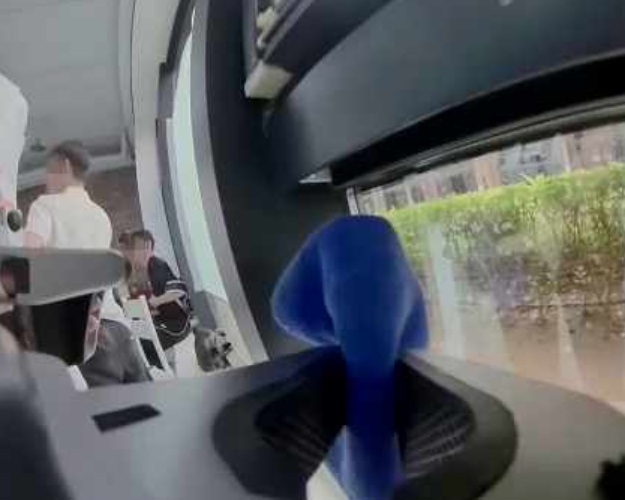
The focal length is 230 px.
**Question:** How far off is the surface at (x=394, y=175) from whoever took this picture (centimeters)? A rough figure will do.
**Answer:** about 18cm

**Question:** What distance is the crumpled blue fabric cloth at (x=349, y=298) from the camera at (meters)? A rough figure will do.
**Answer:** about 0.10m

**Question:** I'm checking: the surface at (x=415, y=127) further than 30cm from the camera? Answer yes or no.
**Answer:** no

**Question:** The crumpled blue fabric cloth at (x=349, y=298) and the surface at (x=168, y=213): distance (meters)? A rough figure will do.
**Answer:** about 1.91m

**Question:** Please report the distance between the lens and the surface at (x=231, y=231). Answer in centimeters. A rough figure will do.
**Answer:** about 16cm

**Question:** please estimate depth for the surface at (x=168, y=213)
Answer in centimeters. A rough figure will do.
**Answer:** about 163cm

